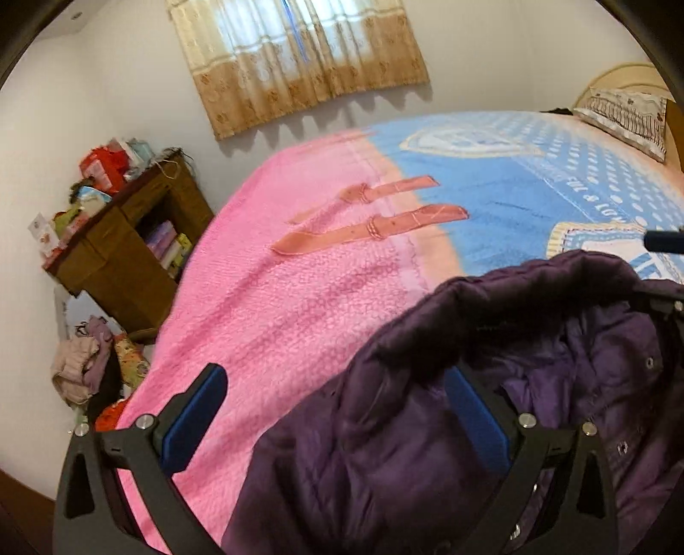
Q: How far into the scene is the brown wooden cabinet at (115, 255), counting from the camera in cm? Answer in a sentence.
A: From the lens, the brown wooden cabinet at (115, 255) is about 89.0 cm away.
Q: For the point at (414, 346) and the point at (199, 96), whose distance to the camera is larger? Answer in a sentence.
A: Given the point at (414, 346) and the point at (199, 96), the farther one from the lens is the point at (199, 96).
Q: From where the camera sits, does the point at (207, 128) lie nearer than the point at (134, 216)? (yes/no)
A: no
Q: What's the camera depth reading for the point at (324, 132) in cm? Answer in a sentence.
A: The distance from the camera to the point at (324, 132) is 147.1 cm.
Q: Please identify which of the point at (112, 271) and the point at (321, 313) is nearest the camera. Answer in a sentence.
A: Of the point at (112, 271) and the point at (321, 313), the shallower in depth is the point at (321, 313).
Q: Between the point at (207, 128) and the point at (414, 346), how far is it in cm? Answer in a sentence.
A: Going straight from the point at (414, 346) to the point at (207, 128) covers 190.8 cm.
